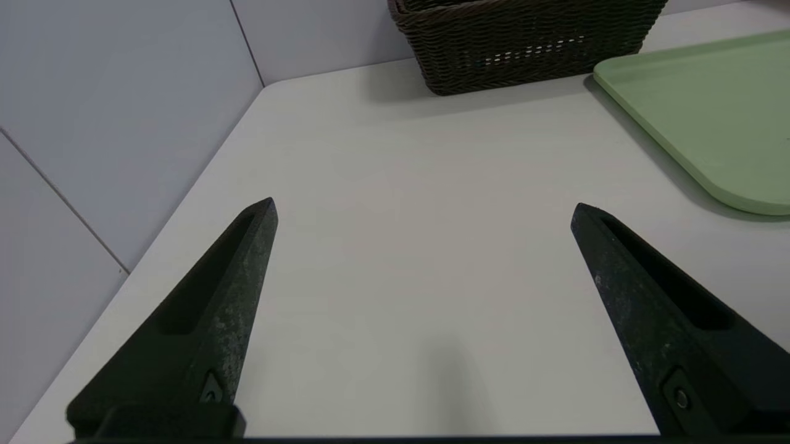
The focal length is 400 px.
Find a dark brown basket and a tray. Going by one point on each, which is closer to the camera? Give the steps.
Dark brown basket: pixel (489, 44), depth ≈ 40.5 cm
Tray: pixel (703, 93), depth ≈ 36.2 cm
Comparison: 36.2 < 40.5
Closer to the camera: tray
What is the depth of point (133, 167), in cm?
33.6
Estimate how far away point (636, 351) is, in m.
0.091
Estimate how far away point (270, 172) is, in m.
0.400
